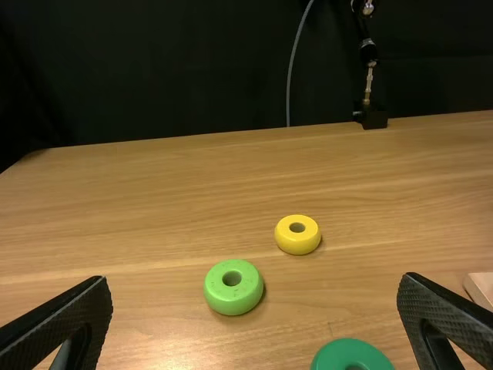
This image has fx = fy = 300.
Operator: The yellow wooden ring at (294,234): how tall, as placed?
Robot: 2.0 cm.
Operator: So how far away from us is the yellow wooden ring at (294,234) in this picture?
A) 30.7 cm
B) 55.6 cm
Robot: A) 30.7 cm
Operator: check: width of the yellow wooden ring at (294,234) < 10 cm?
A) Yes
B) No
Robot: A) Yes
